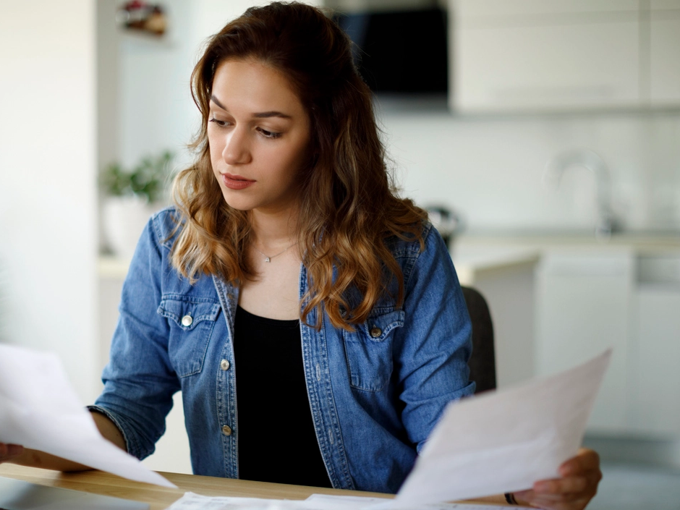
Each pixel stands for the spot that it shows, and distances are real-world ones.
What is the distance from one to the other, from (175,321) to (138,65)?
3.17 m

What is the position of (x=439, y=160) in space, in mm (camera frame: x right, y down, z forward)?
(552, -523, 4463)

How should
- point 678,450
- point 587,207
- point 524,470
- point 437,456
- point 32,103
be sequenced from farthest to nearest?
point 587,207 → point 678,450 → point 32,103 → point 524,470 → point 437,456

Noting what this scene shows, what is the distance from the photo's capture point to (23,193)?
2727 mm

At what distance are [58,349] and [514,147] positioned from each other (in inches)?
105

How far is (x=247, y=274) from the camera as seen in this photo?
134 centimetres

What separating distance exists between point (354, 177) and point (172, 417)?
4.80 ft

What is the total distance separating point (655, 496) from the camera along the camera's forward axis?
3.15 meters

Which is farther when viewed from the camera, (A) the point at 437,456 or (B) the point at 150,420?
(B) the point at 150,420

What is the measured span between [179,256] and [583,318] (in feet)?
9.16

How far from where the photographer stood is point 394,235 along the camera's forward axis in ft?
4.33

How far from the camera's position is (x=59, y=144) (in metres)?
2.67

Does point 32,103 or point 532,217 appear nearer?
point 32,103

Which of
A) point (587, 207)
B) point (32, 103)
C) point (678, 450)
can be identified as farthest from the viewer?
point (587, 207)

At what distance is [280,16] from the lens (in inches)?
49.7

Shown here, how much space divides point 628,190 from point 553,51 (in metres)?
0.89

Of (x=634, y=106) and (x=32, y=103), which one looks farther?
(x=634, y=106)

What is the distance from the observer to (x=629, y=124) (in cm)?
419

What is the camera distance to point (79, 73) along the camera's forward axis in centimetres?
262

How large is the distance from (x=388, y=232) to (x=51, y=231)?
1757 mm

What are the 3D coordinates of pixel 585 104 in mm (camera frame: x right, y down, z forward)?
(1171, -718, 3848)

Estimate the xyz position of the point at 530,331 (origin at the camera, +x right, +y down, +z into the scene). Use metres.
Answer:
(0.69, 0.28, 2.93)

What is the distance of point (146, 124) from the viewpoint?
3611mm
